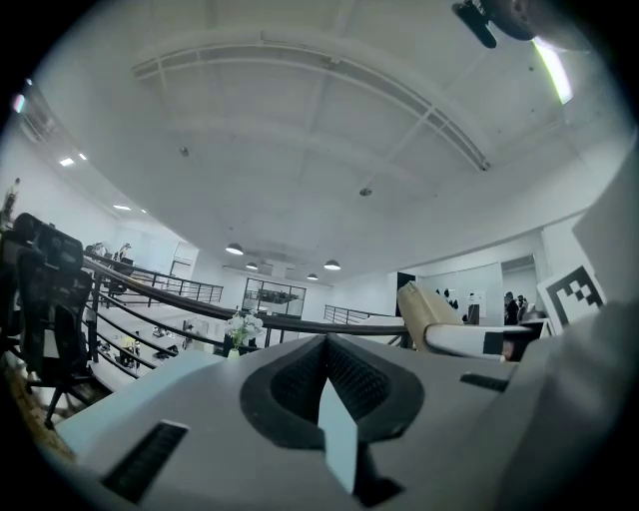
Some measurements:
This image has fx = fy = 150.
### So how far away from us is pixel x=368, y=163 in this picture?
2.30 m

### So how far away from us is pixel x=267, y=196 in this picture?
3.30 m

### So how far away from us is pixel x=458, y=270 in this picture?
3.28 m

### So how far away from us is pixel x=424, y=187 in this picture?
2.46 m

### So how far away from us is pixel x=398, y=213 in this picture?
3.32 m

